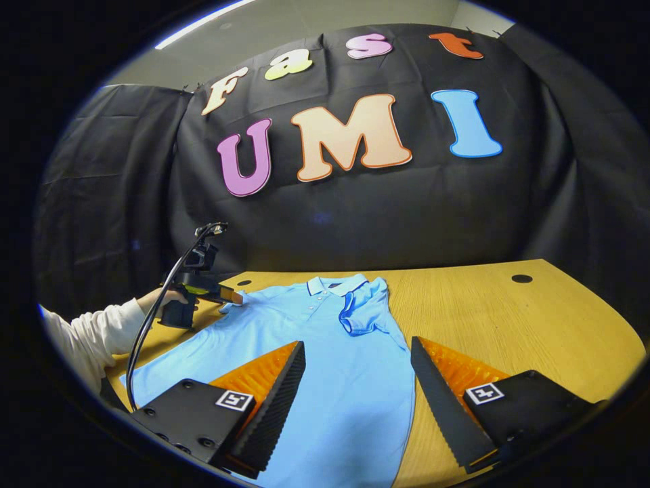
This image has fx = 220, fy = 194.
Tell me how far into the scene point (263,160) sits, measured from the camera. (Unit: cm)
69.7
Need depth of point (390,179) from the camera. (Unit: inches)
23.0
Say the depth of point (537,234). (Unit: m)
0.436
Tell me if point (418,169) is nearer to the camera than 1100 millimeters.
Yes.
